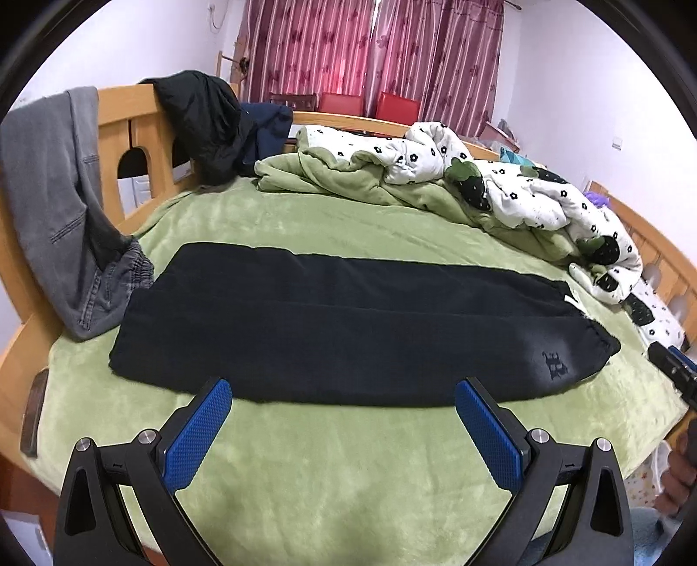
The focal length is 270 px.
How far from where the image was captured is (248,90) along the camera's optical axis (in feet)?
5.640

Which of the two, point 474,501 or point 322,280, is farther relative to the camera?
point 322,280

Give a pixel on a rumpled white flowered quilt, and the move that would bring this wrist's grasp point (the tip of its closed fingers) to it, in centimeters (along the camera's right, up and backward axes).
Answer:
[522, 191], offset (56.8, 38.9, -53.6)

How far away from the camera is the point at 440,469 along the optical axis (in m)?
0.240

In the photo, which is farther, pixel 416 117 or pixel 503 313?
pixel 416 117

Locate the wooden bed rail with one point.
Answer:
(130, 113)

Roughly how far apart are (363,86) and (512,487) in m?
2.564

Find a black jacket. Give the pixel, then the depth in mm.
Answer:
(204, 126), 584 mm

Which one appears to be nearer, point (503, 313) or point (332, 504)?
point (332, 504)

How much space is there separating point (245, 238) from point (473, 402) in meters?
0.562

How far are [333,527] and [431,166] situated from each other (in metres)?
0.892

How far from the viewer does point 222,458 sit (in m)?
0.218

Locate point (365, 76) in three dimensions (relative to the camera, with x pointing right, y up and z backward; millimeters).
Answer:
(172, 1944, -1696)

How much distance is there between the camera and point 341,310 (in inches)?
14.86

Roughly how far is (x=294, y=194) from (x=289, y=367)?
0.646m

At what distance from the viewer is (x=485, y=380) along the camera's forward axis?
0.320m

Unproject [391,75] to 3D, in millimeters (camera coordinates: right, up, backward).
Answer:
(400, 1976, -1677)

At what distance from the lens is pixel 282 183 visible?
778 mm

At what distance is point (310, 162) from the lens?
0.768 meters

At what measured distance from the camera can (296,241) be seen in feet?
1.850
